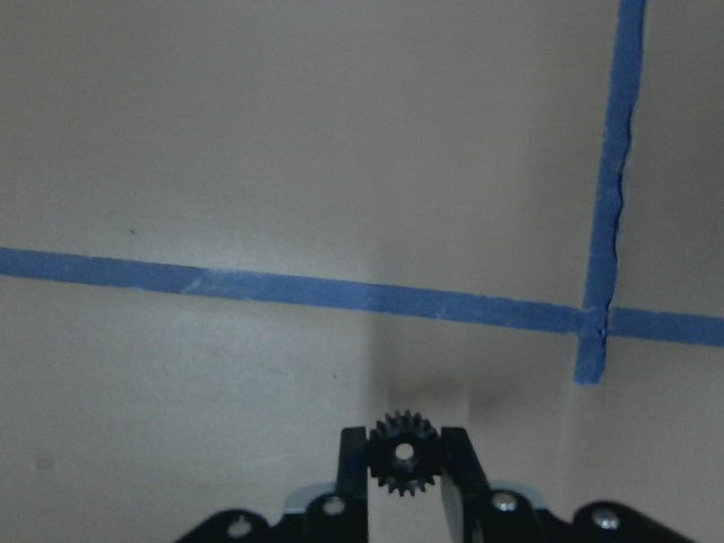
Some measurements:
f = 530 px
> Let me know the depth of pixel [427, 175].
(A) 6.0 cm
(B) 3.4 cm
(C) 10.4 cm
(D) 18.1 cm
D
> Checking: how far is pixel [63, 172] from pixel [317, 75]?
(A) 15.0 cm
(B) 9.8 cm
B
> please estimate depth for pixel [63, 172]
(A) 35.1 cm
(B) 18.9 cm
B
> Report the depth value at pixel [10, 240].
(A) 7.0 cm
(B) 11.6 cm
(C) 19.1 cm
C
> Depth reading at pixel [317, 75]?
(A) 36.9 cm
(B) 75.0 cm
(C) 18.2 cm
C
